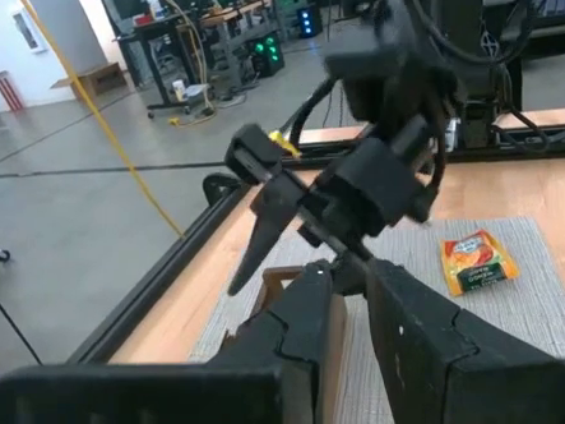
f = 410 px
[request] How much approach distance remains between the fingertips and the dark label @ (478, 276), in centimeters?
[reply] approx. 25.8 cm
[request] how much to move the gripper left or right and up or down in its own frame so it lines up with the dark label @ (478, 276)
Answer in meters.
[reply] 0.159 m right and 0.154 m down
